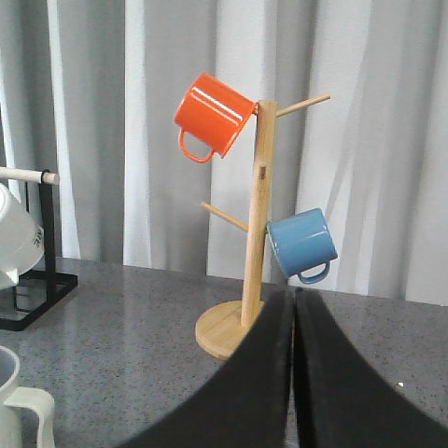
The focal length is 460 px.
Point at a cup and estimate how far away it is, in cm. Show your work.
Pixel: (301, 243)
Opposite edges: (276, 258), (330, 238)
Apparent size = sqrt((330 - 276)^2 + (258 - 238)^2) = 58 px
Actual size: about 6.7 cm
Distance from the camera = focal length * actual size / apparent size = 460 * 6.7 / 58 = 53.1 cm
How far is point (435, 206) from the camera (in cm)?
66.1
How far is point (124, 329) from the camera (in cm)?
56.5
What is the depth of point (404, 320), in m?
0.650
